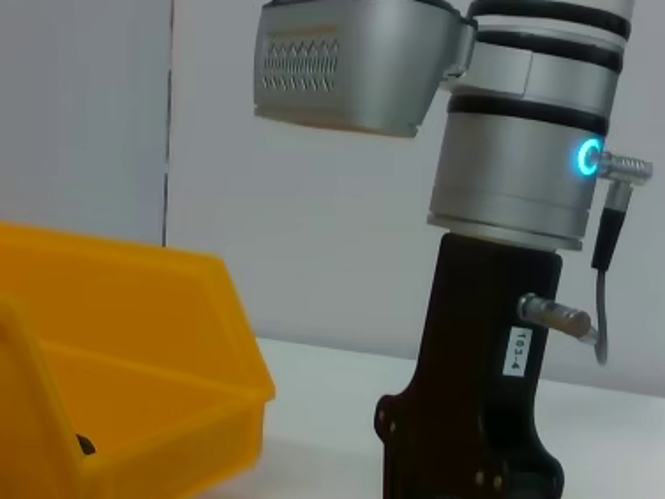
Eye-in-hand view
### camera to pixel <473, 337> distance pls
approximately 0.38 meters

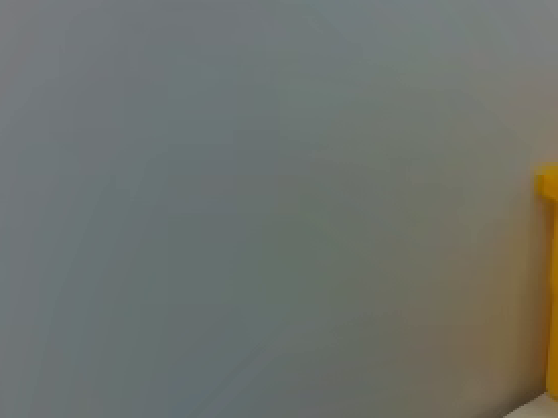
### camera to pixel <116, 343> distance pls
approximately 0.41 meters

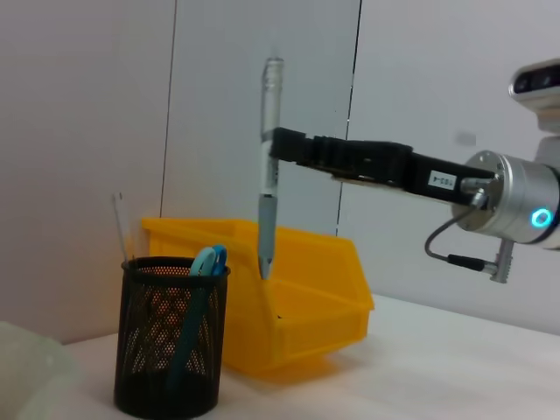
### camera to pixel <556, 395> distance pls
approximately 0.51 meters

